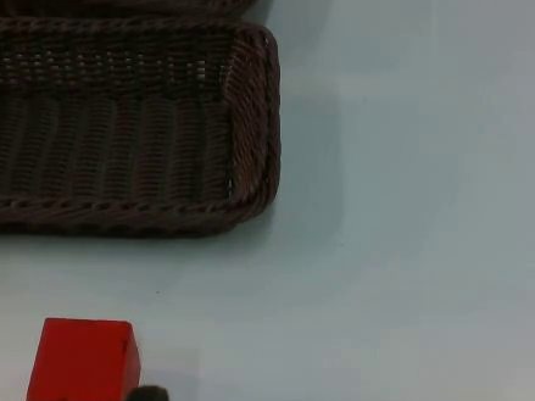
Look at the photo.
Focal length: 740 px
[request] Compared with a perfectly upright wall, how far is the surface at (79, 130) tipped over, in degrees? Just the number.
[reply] 89
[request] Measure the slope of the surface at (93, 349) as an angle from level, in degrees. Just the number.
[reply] 2
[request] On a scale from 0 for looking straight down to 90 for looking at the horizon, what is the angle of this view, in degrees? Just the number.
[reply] 42
